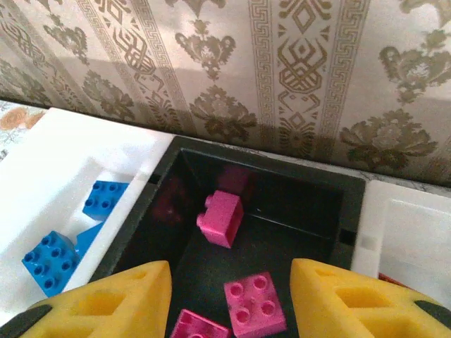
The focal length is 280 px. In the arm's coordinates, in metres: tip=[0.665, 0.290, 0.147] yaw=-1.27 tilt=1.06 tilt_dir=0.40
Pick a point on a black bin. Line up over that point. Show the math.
Black bin: at (331, 204)
Going straight down, the gripper lands at: (255, 312)
Gap right in the picture ≈ 0.052 m
Gap up in the picture ≈ 0.050 m
Picture right, in the arm's axes = (cos(yaw), sin(yaw)) = (cos(-1.27), sin(-1.27)) = (0.296, -0.955)
Picture up, in the arm's axes = (-sin(yaw), cos(yaw)) = (0.955, 0.296)
Move = gap right · picture right + gap up · picture up = 0.052 · (0.296, -0.955) + 0.050 · (0.955, 0.296) = (0.063, -0.035) m
New position = tip + move = (0.665, 0.290) + (0.063, -0.035) = (0.728, 0.255) m
Distance to move = √(0.063² + (-0.035)²) = 0.072 m
Lined up already (within 0.02 m)? 0.072 ≥ 0.02, so no
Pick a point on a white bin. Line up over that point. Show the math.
White bin: at (63, 162)
Going straight down, the gripper lands at: (255, 312)
Gap right in the picture ≈ -0.154 m
Gap up in the picture ≈ 0.117 m
Picture right, in the arm's axes = (cos(yaw), sin(yaw)) = (cos(-1.27), sin(-1.27)) = (0.296, -0.955)
Picture up, in the arm's axes = (-sin(yaw), cos(yaw)) = (0.955, 0.296)
Move = gap right · picture right + gap up · picture up = -0.154 · (0.296, -0.955) + 0.117 · (0.955, 0.296) = (0.066, 0.182) m
New position = tip + move = (0.665, 0.290) + (0.066, 0.182) = (0.731, 0.472) m
Distance to move = √(0.066² + 0.182²) = 0.194 m
Lined up already (within 0.02 m)? 0.194 ≥ 0.02, so no
